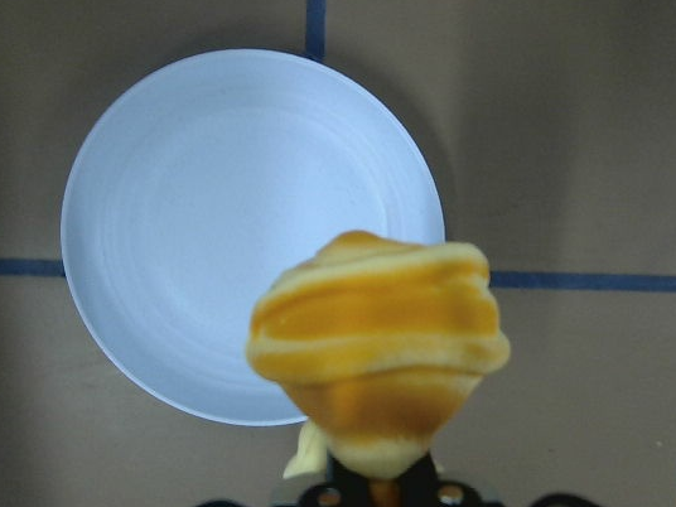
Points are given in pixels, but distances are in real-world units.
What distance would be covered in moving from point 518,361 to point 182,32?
264 mm

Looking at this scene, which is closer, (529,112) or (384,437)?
(384,437)

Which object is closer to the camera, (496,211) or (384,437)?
(384,437)

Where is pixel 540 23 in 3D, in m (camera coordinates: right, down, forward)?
(0.105, -0.119, 0.301)

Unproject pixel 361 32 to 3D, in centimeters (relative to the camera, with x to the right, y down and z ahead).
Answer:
(1.2, -11.5, 30.1)

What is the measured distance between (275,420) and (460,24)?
236 millimetres

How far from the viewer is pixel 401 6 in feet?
0.98

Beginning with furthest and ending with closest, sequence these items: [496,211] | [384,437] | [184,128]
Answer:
1. [496,211]
2. [184,128]
3. [384,437]

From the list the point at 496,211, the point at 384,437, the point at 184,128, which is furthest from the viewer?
the point at 496,211

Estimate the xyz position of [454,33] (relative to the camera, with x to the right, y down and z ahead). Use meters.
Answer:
(0.060, -0.114, 0.302)

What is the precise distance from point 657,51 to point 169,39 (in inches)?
10.05

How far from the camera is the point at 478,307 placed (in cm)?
14.5

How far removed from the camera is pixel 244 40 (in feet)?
0.99

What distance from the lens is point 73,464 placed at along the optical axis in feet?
1.20

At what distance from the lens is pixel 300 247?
326 mm

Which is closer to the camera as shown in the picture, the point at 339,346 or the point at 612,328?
the point at 339,346

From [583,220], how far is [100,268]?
267mm

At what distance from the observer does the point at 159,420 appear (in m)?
0.36

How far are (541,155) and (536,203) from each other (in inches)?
1.04

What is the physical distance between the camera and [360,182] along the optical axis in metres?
0.32

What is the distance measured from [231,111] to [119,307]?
0.12 m

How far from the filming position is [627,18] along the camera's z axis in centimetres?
30.1

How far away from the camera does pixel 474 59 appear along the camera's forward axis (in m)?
0.31
